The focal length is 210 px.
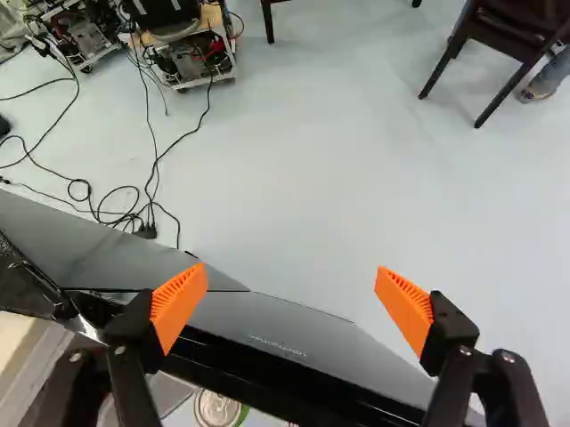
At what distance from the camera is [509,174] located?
3.491 ft

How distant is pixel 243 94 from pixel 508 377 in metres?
1.616

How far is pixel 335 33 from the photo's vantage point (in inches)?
58.89

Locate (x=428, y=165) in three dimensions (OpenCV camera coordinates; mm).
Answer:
(714, -299, 1116)

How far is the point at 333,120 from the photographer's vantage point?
49.31 inches

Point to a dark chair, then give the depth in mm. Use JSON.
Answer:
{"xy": [508, 36], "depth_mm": 839}

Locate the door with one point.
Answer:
(268, 330)

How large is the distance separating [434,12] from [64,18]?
2.547 metres

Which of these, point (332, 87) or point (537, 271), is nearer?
point (537, 271)

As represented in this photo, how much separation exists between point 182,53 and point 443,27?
5.708ft

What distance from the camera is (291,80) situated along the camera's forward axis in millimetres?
1381

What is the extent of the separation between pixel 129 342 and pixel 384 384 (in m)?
0.237

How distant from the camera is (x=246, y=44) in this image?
1.531 m

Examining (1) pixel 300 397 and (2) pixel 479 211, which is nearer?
(1) pixel 300 397

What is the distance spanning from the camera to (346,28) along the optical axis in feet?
4.937

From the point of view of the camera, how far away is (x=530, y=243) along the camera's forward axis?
95.6cm

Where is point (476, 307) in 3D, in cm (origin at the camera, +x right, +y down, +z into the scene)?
(78.1, 36.5, 89.6)

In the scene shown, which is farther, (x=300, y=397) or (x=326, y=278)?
(x=326, y=278)

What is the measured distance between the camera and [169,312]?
124 mm
